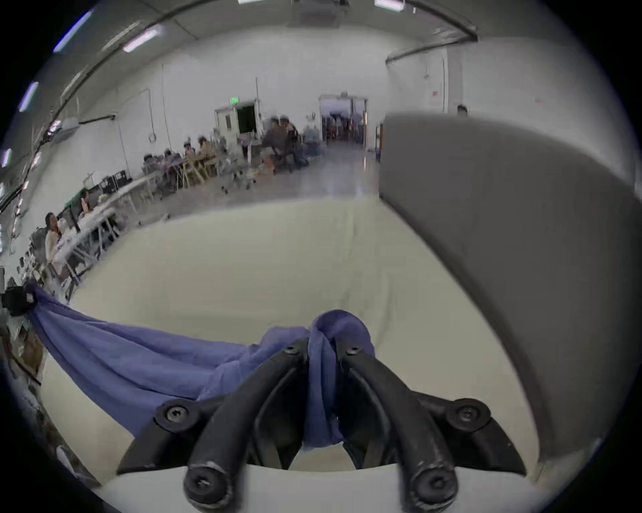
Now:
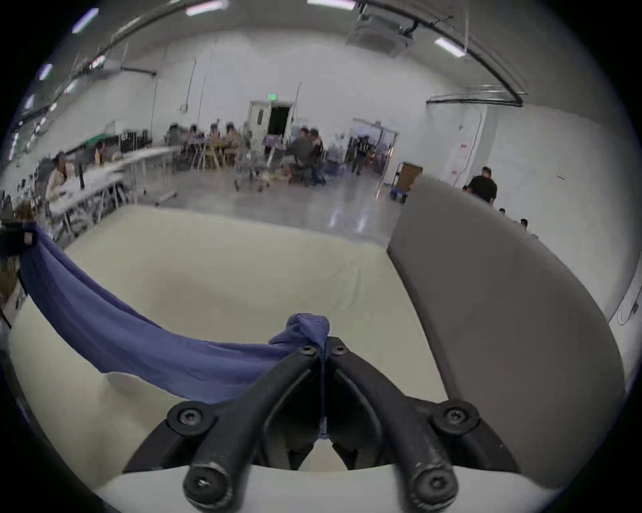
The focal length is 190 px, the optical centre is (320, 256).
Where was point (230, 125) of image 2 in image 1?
[202, 139]
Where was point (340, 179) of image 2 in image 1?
[323, 157]
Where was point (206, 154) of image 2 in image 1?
[187, 172]
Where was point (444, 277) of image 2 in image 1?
[435, 194]
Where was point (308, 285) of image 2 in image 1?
[306, 239]
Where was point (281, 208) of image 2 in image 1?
[273, 197]
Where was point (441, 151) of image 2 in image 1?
[414, 105]
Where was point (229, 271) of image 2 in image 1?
[229, 248]
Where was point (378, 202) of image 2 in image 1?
[367, 169]
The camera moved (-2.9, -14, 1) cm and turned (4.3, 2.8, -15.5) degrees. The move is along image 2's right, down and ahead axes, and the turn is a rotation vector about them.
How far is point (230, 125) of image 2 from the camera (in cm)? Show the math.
Match in image 1: (202, 139)
Lens distortion: too large to triangulate
Depth ≈ 399.1 cm
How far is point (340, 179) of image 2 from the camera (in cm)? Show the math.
Match in image 1: (323, 157)
Lens distortion: too large to triangulate
Depth ≈ 541.0 cm
